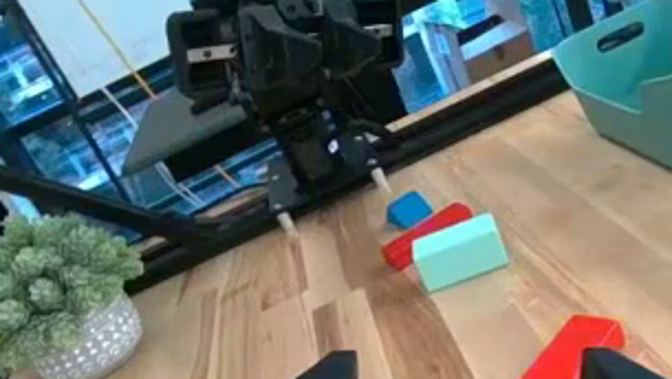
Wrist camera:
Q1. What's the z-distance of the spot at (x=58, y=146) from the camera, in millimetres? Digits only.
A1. 3791

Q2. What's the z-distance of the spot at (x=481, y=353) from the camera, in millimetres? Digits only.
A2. 412

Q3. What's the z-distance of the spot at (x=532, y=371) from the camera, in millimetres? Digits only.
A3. 350

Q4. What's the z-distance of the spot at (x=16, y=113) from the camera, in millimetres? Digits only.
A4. 3733

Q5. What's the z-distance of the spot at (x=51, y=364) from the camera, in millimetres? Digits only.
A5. 585

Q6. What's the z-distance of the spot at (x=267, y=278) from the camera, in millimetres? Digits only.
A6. 663

